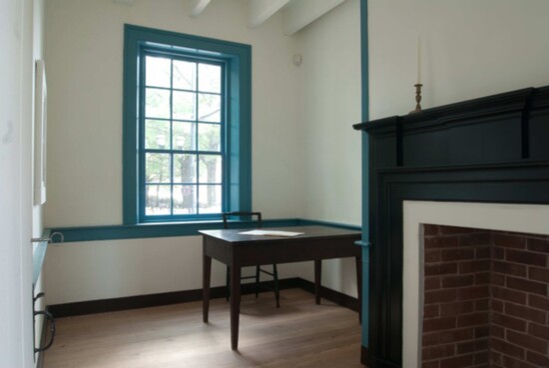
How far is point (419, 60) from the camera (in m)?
2.383
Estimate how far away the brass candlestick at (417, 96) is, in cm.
230.1
